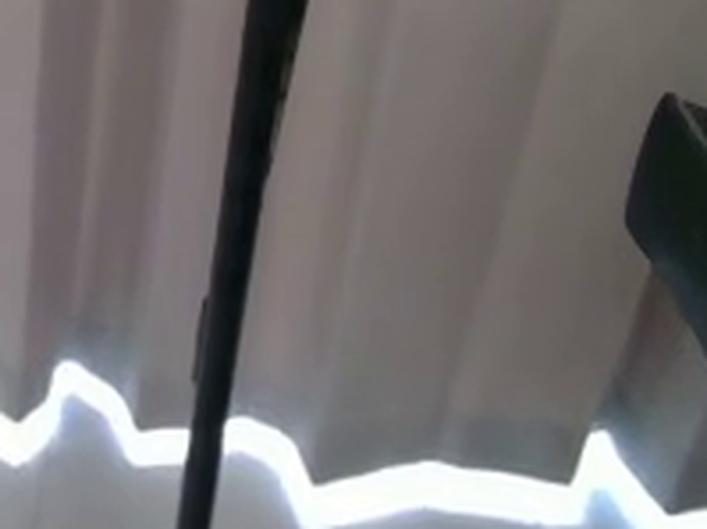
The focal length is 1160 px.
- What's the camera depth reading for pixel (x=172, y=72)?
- approx. 1.12 meters
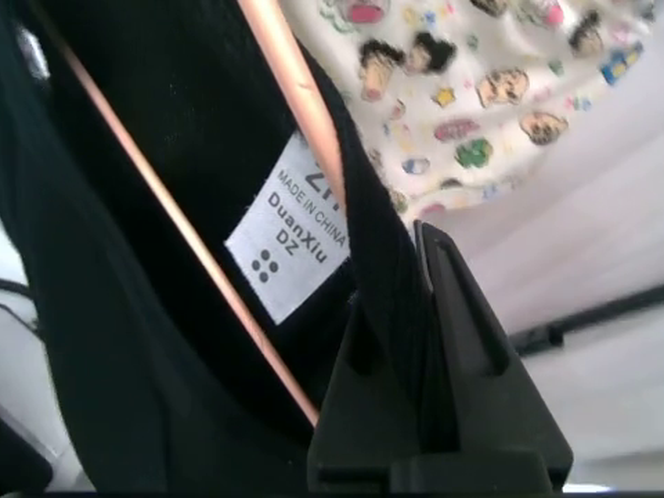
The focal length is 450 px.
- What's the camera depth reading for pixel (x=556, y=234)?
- approx. 0.83 meters
